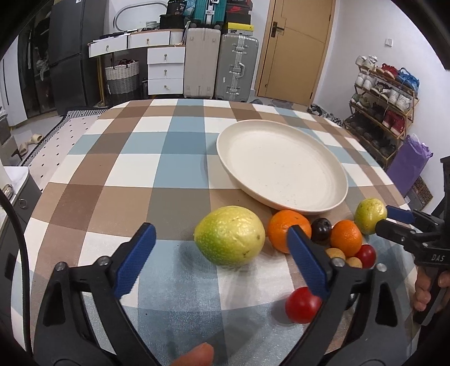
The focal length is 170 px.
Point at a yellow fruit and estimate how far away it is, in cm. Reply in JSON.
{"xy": [355, 262], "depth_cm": 12.2}
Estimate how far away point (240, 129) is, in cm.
30.0
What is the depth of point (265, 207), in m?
0.206
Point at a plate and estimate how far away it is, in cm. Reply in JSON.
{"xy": [278, 164], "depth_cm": 26.5}
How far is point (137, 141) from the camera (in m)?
0.274
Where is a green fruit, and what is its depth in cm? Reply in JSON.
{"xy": [230, 235], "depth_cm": 12.0}
